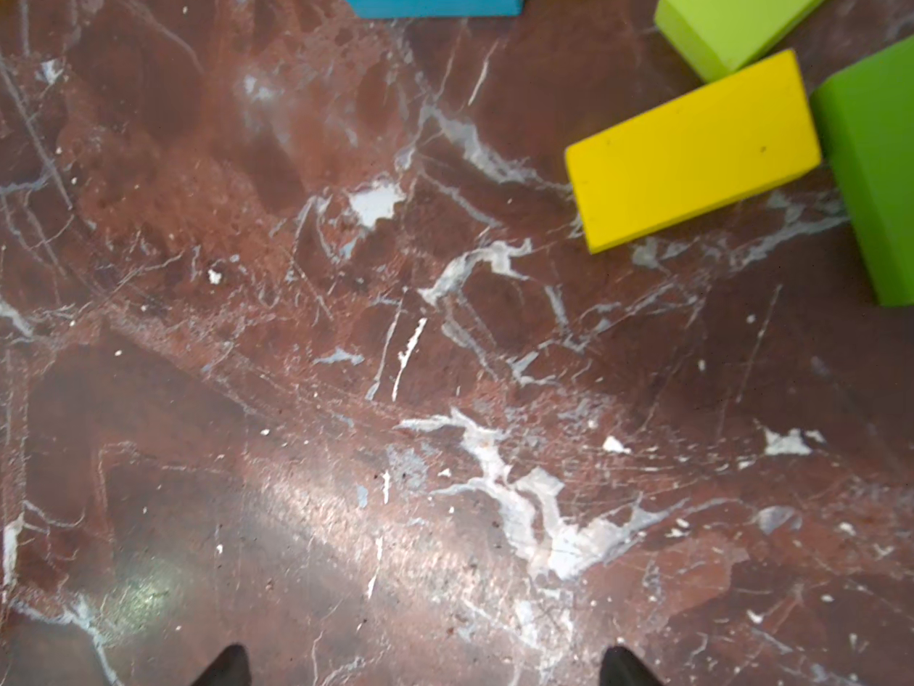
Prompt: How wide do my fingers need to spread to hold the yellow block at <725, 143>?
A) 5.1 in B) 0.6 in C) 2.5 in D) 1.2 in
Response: D

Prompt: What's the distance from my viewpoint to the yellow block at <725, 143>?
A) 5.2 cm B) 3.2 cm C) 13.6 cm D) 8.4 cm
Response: C

